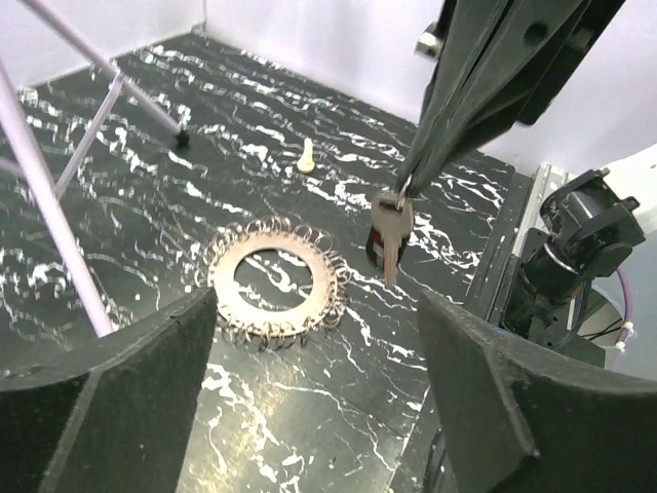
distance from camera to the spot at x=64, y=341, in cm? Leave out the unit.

35.8

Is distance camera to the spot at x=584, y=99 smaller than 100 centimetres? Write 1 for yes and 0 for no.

1

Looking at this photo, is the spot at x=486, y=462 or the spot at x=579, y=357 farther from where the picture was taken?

spot at x=579, y=357

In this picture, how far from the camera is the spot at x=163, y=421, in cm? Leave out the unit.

9.9

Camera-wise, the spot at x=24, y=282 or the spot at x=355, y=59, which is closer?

spot at x=24, y=282

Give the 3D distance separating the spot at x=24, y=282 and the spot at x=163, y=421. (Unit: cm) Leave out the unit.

38.6

